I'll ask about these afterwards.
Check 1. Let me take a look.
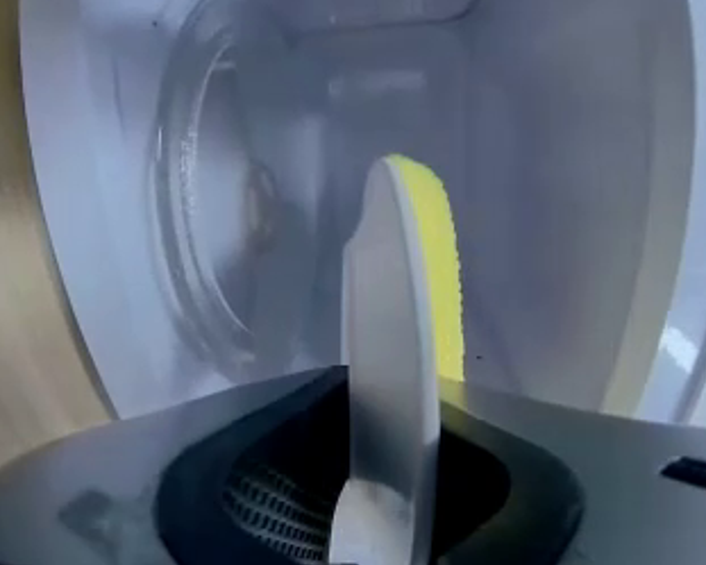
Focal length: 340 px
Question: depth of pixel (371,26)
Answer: 236 mm

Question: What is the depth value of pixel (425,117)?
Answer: 279 mm

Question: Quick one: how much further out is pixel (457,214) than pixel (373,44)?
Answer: 66 mm

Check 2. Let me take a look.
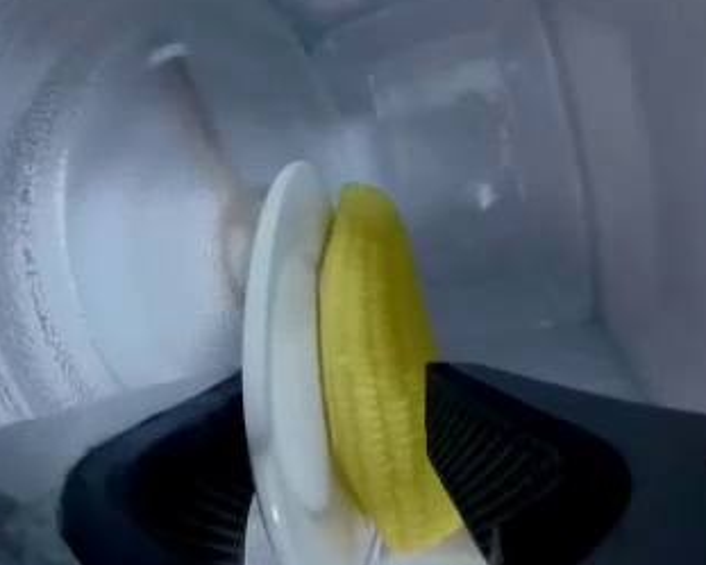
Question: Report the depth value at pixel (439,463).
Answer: 101 mm

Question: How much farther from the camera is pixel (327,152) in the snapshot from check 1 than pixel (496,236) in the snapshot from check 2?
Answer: 58 mm

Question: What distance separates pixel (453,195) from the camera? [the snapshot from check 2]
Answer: 239 mm

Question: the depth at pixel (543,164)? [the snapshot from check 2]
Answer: 208 mm

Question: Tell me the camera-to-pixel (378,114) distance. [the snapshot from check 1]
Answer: 282 mm

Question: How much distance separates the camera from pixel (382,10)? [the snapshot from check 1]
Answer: 215 mm

